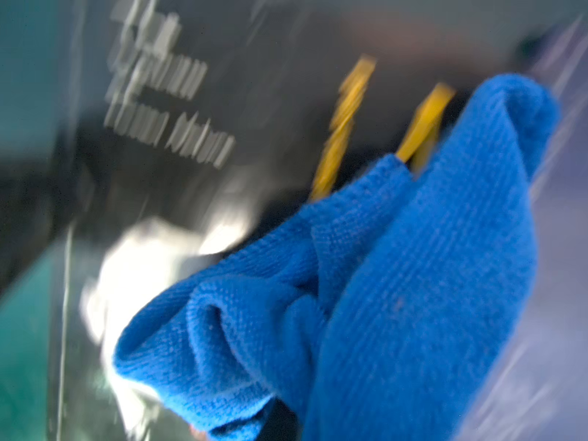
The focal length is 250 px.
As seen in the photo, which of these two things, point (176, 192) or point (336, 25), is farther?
point (176, 192)

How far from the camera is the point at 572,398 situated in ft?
0.340

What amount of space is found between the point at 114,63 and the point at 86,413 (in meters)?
0.156

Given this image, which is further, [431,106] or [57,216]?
[57,216]

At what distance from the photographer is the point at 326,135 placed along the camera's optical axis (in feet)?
0.273

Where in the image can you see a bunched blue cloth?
(402, 286)

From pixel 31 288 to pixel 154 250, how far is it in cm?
6.0

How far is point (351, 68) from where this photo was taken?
7.7cm

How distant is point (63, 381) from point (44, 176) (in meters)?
0.096

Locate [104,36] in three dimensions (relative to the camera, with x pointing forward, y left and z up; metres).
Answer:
(0.083, 0.060, 0.055)

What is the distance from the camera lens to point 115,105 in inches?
3.48

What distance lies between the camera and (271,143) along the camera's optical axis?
86 millimetres

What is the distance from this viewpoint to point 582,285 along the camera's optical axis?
8.9cm

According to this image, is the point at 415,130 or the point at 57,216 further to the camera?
the point at 57,216

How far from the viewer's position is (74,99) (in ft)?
0.295

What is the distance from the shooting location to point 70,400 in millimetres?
135

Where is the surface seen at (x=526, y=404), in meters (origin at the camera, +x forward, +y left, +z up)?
(0.107, -0.108, -0.080)

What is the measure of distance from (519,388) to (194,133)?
0.558ft
